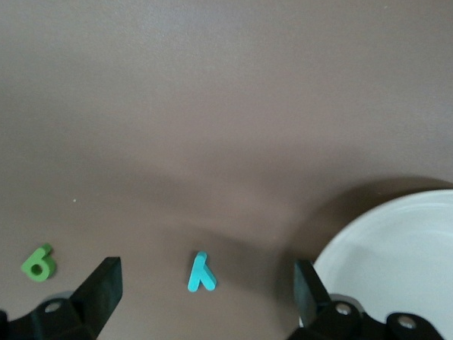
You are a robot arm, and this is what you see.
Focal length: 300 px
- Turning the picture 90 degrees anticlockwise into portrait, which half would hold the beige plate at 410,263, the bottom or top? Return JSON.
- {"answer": "top"}
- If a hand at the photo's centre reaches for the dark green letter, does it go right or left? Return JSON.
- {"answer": "left"}
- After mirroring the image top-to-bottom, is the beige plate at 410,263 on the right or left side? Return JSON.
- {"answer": "right"}
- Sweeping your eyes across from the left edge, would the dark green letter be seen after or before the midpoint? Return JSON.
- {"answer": "before"}
